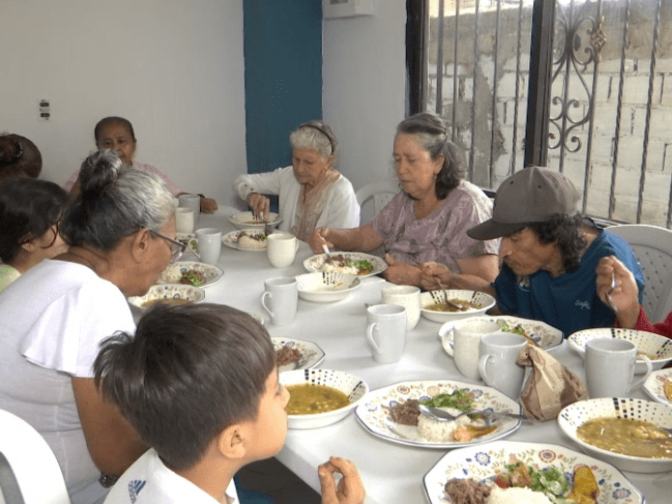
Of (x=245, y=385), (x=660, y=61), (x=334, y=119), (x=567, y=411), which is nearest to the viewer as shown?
(x=245, y=385)

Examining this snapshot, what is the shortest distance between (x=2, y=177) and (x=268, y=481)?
64.0 inches

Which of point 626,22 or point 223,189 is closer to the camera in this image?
point 626,22

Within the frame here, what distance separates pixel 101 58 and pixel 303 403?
3467mm

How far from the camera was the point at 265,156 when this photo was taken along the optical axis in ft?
15.2

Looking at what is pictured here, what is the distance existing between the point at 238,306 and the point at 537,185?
929 millimetres

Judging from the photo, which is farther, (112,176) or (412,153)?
(412,153)

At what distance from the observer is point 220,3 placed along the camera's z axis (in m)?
4.51

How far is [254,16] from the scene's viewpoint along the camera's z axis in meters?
4.45

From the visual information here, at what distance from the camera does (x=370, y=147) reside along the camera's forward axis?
168 inches

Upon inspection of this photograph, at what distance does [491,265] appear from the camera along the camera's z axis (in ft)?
8.28

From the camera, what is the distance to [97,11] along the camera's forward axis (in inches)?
162

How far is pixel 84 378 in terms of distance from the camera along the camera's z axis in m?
1.28

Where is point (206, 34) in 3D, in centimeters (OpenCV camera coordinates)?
(-85, -143, 450)

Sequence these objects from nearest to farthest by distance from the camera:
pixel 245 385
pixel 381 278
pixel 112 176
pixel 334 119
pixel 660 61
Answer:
1. pixel 245 385
2. pixel 112 176
3. pixel 381 278
4. pixel 660 61
5. pixel 334 119

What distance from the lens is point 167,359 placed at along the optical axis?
97 cm

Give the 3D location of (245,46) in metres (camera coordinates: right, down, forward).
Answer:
(-0.61, -1.39, 4.62)

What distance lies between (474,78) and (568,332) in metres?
2.14

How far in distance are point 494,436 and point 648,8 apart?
2.40 meters

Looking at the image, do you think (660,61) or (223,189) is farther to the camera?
(223,189)

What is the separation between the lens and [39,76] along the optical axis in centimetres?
400

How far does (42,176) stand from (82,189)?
9.42 feet

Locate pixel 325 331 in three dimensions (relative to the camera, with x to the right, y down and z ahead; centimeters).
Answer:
(-3, 21, 181)
